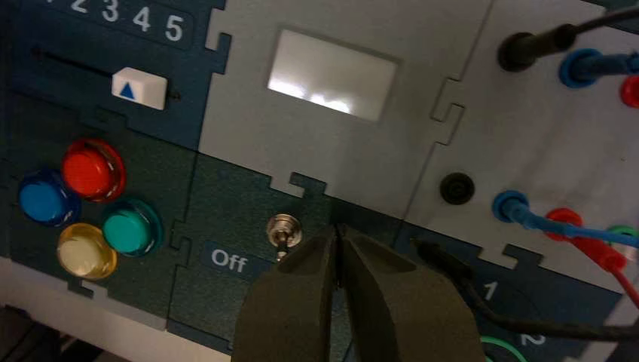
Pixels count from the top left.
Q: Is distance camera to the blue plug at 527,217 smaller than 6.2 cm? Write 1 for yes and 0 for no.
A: 0
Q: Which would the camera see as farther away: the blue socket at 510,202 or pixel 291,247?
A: pixel 291,247
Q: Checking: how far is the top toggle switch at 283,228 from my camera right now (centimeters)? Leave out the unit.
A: 15
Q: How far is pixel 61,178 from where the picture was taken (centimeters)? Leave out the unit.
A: 17
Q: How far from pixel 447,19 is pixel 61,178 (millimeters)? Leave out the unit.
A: 199
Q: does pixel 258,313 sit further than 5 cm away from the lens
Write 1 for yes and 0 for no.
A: 1
